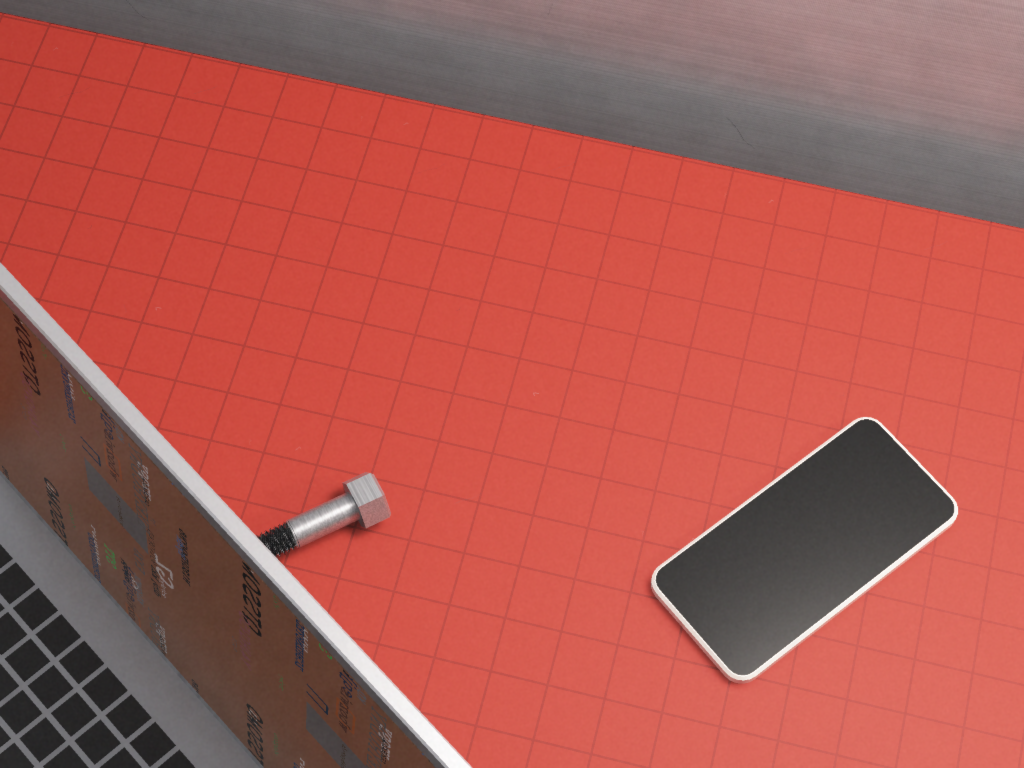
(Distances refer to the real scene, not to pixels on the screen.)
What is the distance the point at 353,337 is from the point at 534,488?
0.435 feet

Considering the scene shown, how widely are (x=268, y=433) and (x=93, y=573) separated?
122 mm

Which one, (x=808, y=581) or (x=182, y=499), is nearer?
(x=182, y=499)

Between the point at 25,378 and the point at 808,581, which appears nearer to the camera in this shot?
the point at 25,378

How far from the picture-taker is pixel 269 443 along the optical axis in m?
1.111

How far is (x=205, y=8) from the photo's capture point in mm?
1265

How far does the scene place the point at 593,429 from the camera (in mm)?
1115

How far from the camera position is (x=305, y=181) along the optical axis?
1186mm

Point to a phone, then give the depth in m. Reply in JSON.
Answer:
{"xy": [803, 549], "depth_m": 1.075}

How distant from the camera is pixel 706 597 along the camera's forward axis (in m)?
1.063

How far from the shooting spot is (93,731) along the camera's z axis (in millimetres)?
1025

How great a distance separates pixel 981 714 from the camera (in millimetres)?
1043

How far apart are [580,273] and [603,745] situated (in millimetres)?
269

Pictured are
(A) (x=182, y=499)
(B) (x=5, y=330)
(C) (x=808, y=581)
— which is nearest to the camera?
(A) (x=182, y=499)

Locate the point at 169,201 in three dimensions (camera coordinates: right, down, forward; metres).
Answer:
(-0.192, -0.102, 1.180)

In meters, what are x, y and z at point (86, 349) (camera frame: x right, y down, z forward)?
(-0.230, -0.019, 1.137)

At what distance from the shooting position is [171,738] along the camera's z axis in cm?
102.5

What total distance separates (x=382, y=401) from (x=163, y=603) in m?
0.194
